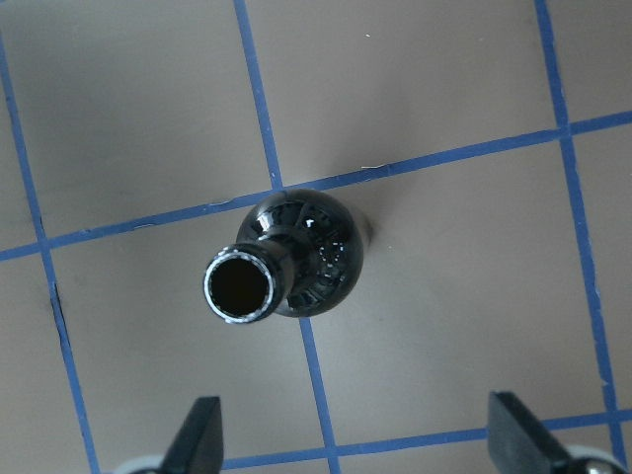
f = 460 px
The distance separating the bottle from the fingertips is 0.06 m.
